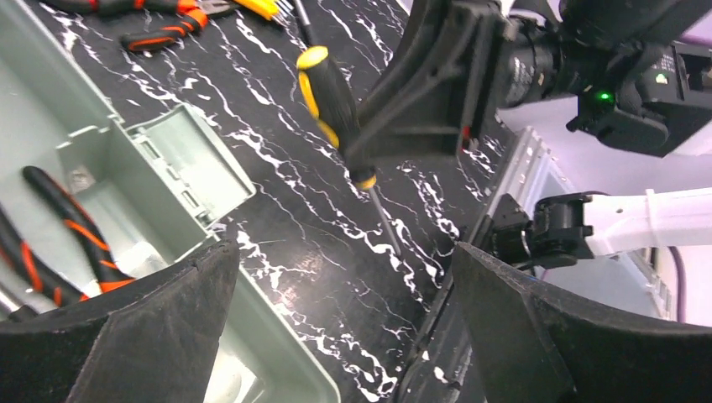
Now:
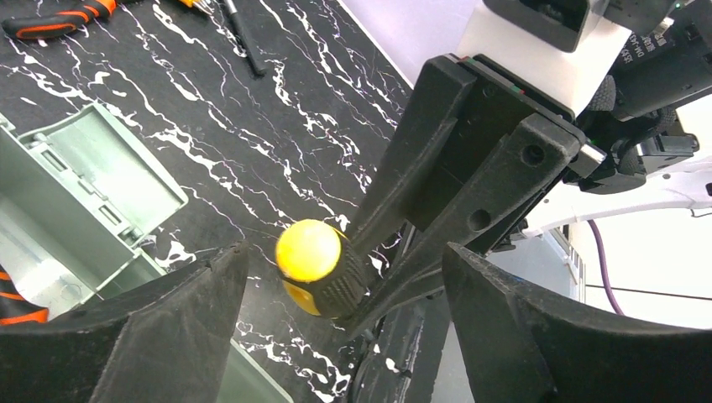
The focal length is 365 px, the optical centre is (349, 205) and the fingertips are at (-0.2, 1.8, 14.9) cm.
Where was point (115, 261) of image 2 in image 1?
[191, 241]
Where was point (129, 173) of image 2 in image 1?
[208, 164]
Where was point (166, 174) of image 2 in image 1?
[239, 167]
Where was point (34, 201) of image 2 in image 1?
[133, 186]
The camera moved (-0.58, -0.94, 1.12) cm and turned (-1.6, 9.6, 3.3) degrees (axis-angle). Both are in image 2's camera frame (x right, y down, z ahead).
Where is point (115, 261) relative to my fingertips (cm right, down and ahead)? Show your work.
Match in image 1: (191, 241)
Lens distortion: small
Corrected for the turn = (191, 241) rotated by (1.6, -9.6, -3.3) degrees = (115, 245)
Shift in y = 245 - 261 = -16 px
Pixels from centre = 245 - 205 = 40 px
Depth = (focal length × move down - pixels from centre × move ahead) / shift = (365 × (-0.94) - 40 × 1.12) / (-16) = (-343.1 - 44.8) / (-16) = -387.9 / (-16) = 24.2 cm
Right of the camera ≈ -15.8 cm
Down from the camera ≈ 3.8 cm
Offset = (right, down, depth) - fingertips = (-15.8, 3.8, 24.2) - (-0.2, 1.8, 14.9) = (-15.6, 2.0, 9.3) cm
If I closed now, would that point be between the fingertips? no
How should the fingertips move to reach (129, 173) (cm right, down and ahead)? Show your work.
Match in image 1: (208, 164)
Lens distortion: small, but the point shifts too little to triangulate reliably
Estimated depth ≈ 24.6 cm
Right of the camera ≈ -15.0 cm
Down from the camera ≈ -2.2 cm
Offset = (right, down, depth) - fingertips = (-15.0, -2.2, 24.6) - (-0.2, 1.8, 14.9) = (-14.8, -4.0, 9.7) cm
If I closed now, would that point be between the fingertips? no
